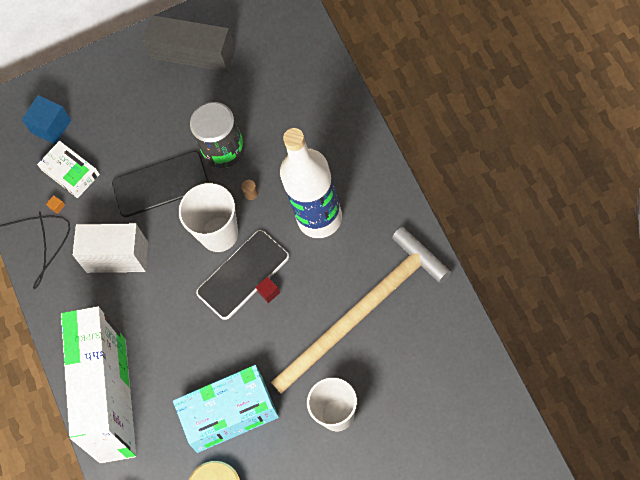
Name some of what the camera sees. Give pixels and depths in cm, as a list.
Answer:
- bottle (309, 187): 212.2 cm
- cylinder (249, 189): 231.6 cm

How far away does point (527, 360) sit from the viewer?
2878mm

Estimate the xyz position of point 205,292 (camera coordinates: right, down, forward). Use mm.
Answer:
(-189, 87, 2279)

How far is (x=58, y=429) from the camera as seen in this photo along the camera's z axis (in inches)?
116.29

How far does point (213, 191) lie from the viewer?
226.0 cm

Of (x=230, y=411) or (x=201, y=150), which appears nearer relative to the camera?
(x=230, y=411)

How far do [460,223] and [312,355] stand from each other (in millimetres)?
904

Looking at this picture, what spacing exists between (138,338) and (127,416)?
14.6 centimetres

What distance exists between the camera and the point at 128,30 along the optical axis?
8.207 feet

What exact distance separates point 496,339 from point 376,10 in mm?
1269

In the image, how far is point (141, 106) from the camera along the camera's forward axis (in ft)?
7.999

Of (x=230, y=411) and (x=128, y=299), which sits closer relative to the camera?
(x=230, y=411)

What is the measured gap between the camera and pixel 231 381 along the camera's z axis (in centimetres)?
215.9

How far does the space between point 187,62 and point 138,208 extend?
0.943ft

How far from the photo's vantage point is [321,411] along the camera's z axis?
7.138 feet

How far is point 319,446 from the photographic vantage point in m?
2.165

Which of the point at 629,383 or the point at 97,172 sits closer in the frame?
the point at 97,172

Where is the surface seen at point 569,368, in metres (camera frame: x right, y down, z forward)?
(0.517, 0.266, 2.861)
